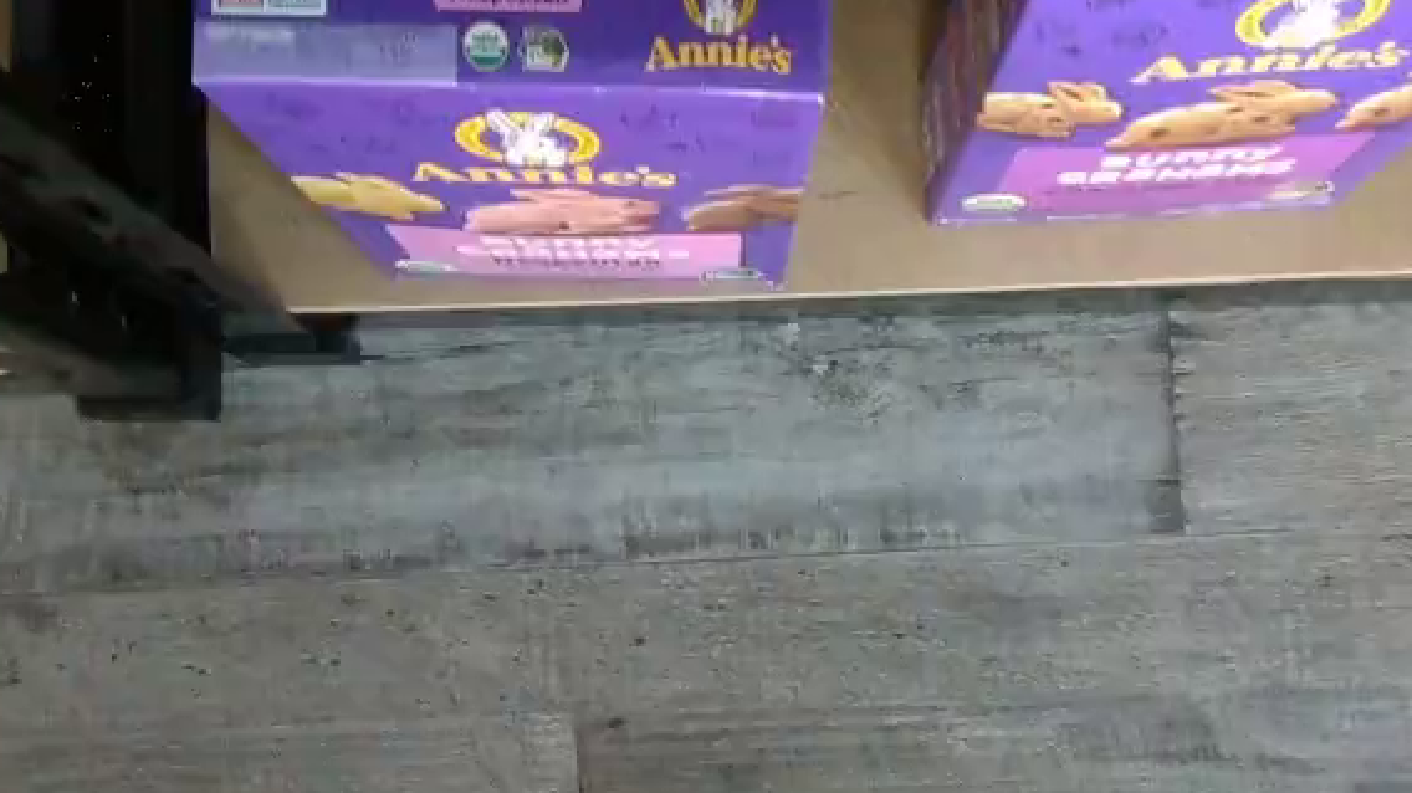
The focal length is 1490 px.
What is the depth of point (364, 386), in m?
0.596
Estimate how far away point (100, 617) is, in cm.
59.0
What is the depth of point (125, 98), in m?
0.463
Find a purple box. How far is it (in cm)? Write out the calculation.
Location: (503, 105)
Edges: (220, 108), (821, 108)
Size in the image = 821 − 220 = 601 px
Physical size ≈ 13.5 cm
Distance = focal length × physical size / size in the image = 1490 × 13.5 / 601 = 33.5 cm
